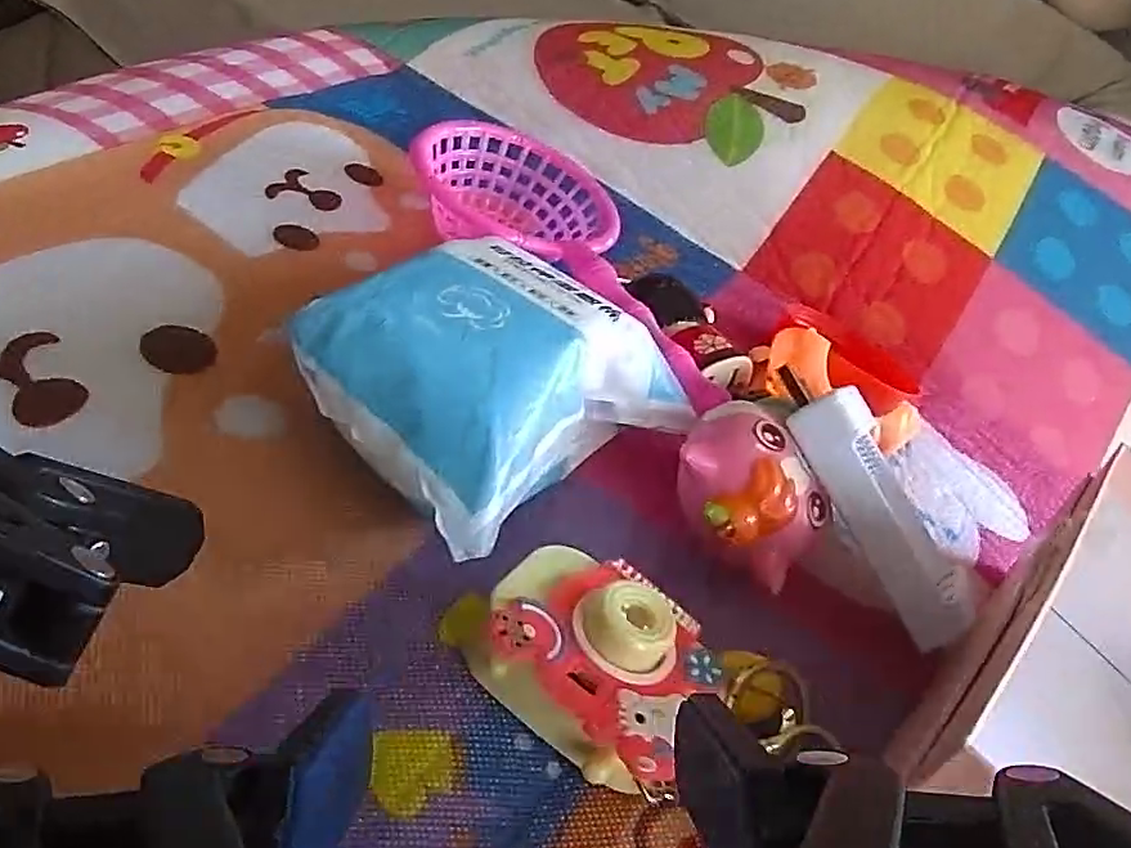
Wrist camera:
Input: Find the depth of the pink squishy animal toy seen at 750,492. Roughly is fine.
Output: 247 mm
Input: need width of the pink squishy animal toy seen at 750,492
Roughly is fine.
Output: 45 mm
